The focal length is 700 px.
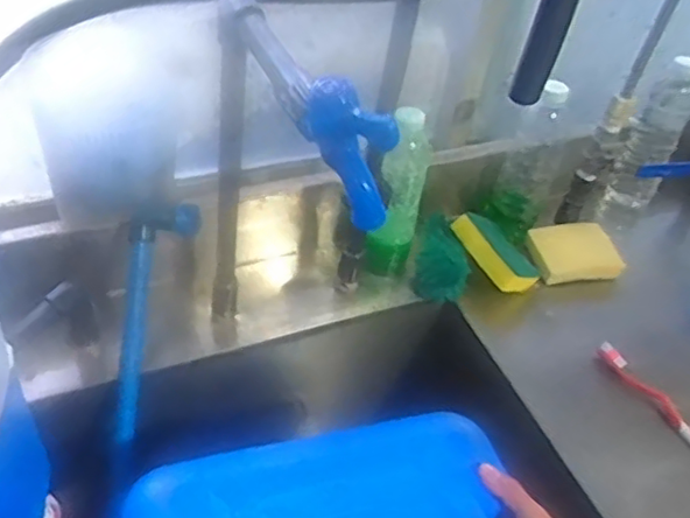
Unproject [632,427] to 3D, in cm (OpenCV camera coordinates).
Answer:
(28.9, 17.0, 71.9)

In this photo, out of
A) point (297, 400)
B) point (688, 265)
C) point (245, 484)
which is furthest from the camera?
point (688, 265)

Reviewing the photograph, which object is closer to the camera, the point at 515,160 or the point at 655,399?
the point at 655,399

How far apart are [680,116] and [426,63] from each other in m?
0.328

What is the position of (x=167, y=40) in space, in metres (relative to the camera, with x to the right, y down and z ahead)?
(-0.189, -0.232, 0.738)

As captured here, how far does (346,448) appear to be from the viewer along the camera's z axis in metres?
0.575

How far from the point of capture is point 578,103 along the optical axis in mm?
1058

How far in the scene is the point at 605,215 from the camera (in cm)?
98.2

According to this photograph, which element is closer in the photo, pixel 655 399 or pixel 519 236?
pixel 655 399

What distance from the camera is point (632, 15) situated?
3.006ft

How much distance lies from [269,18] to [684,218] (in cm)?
64.7

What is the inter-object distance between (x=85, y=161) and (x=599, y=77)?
0.715 m

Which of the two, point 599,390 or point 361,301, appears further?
point 361,301

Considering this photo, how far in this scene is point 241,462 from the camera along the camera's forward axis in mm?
541

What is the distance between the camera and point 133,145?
68.4 centimetres

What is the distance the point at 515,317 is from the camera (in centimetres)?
81.4

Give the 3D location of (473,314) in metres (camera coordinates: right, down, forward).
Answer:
(0.145, 0.062, 0.798)

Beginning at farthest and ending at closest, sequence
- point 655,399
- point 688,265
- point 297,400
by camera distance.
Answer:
1. point 688,265
2. point 297,400
3. point 655,399

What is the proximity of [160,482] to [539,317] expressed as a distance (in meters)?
0.483

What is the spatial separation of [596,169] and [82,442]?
0.649m

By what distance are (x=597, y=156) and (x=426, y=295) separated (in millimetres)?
256

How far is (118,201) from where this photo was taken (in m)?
0.704

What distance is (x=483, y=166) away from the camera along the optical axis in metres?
0.858
